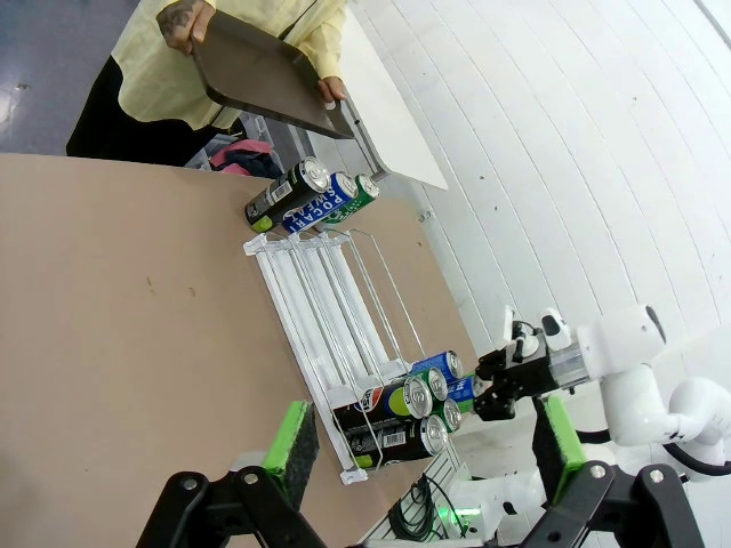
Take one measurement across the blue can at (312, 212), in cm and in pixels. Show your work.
True size ≈ 12.7 cm
Opposite edges: (290, 232), (351, 179)
Size in the image = √((351 - 290)² + (232 - 179)²) = 81 px
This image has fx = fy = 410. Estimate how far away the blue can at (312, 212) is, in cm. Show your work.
Distance = focal length · true size / size in the image = 410 · 12.7 / 81 = 64.3 cm
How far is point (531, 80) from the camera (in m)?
1.222
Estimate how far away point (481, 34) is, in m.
1.286
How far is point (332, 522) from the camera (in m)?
0.498
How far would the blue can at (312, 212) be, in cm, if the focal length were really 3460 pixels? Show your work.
Distance = focal length · true size / size in the image = 3460 · 12.7 / 81 = 542.5 cm
